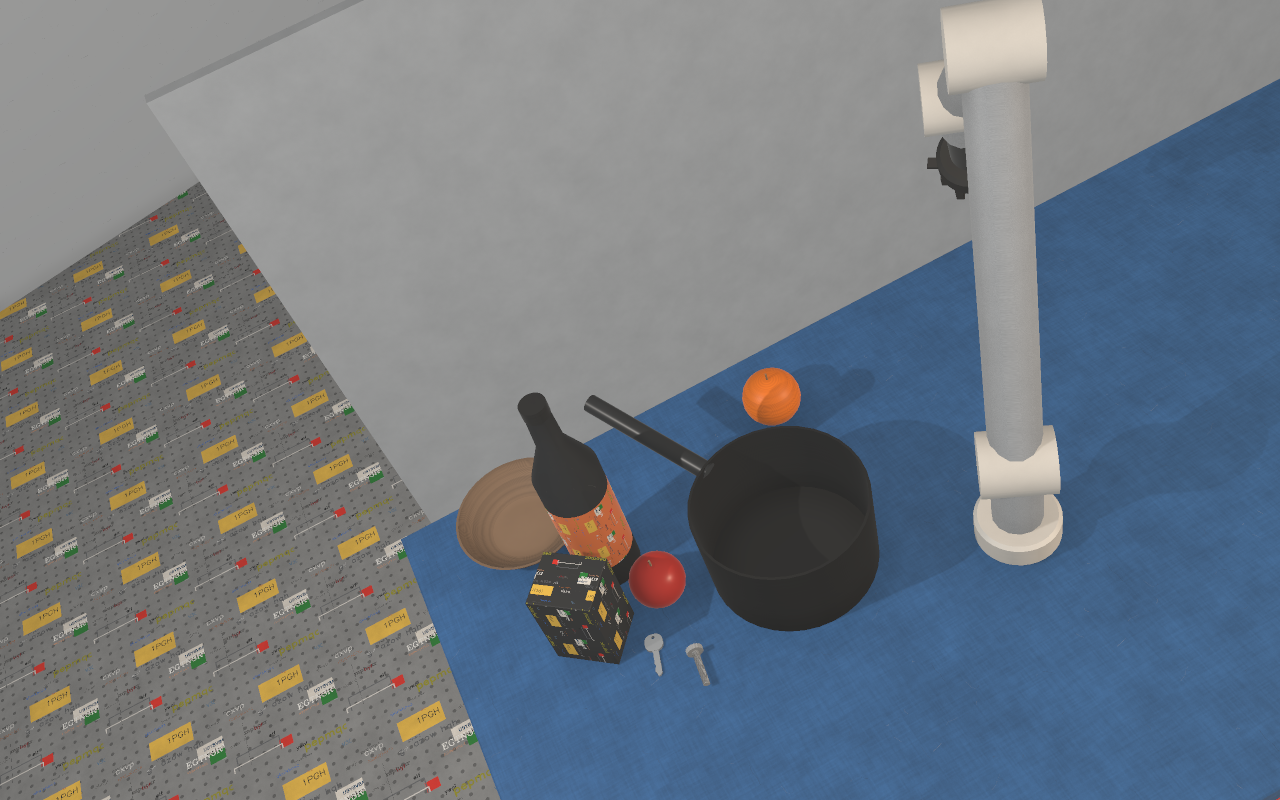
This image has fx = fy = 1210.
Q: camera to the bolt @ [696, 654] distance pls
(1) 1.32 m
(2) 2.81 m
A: (1)
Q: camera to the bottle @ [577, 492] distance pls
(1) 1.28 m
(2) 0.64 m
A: (1)
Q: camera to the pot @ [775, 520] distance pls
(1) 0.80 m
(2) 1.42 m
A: (2)
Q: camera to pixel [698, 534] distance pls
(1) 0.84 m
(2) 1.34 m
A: (2)
